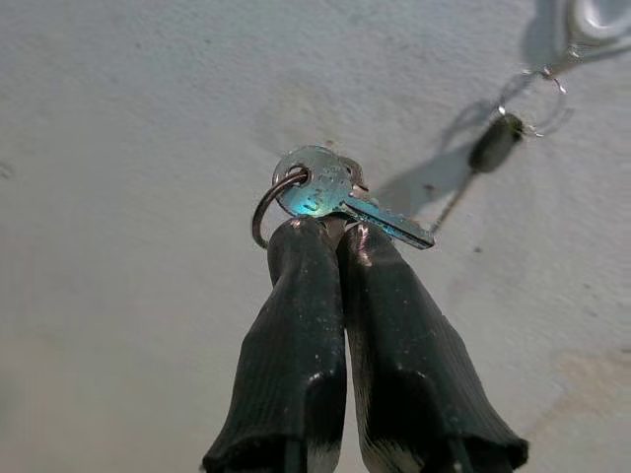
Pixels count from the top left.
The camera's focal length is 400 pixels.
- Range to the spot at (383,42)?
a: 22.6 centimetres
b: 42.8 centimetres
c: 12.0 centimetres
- a
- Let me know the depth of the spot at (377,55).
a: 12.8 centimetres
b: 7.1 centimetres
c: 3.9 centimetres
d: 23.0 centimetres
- d
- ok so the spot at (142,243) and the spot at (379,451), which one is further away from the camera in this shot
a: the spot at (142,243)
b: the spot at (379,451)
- a
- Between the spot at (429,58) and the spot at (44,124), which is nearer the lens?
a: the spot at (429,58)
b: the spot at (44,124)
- a
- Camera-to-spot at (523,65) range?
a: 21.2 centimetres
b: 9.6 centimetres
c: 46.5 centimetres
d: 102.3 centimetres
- a
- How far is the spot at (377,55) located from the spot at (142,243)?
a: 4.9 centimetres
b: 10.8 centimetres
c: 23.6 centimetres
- c
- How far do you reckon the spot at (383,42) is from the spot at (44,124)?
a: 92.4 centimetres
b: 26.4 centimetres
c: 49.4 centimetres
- b
